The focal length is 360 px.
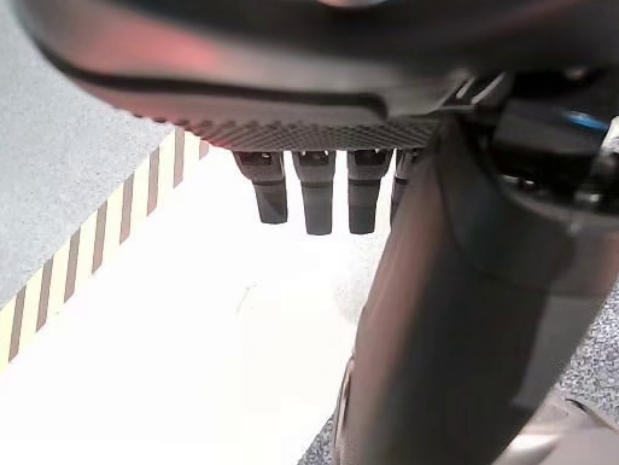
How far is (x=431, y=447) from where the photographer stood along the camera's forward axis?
7.4 cm

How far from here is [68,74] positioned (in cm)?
6.2

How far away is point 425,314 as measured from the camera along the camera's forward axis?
0.200 ft

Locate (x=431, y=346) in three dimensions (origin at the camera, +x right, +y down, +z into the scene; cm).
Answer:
(2.1, 2.0, 6.2)

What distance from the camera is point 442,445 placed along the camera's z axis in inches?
2.86

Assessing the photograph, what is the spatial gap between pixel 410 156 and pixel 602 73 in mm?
62

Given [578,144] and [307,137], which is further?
[307,137]

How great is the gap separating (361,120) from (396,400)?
0.06 meters

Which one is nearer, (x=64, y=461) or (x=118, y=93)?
(x=118, y=93)

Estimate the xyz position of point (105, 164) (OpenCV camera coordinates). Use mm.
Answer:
(-352, -117, 675)

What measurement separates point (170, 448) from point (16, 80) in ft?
2.46

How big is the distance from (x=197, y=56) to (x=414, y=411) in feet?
0.24

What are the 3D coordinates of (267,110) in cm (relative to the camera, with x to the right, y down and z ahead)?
(-0.7, -2.2, 6.7)

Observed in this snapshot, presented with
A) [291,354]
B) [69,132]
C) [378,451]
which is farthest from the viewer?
[69,132]

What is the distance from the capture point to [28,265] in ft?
2.15

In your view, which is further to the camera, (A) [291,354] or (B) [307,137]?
(A) [291,354]

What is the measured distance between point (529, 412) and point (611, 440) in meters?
0.11

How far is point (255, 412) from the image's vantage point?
0.52 meters

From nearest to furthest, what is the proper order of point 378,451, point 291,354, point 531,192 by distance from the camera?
point 531,192
point 378,451
point 291,354

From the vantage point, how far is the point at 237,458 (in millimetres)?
508

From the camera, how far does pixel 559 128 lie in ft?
0.17

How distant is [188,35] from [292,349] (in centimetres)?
51.2

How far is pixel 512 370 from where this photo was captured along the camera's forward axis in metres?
0.06
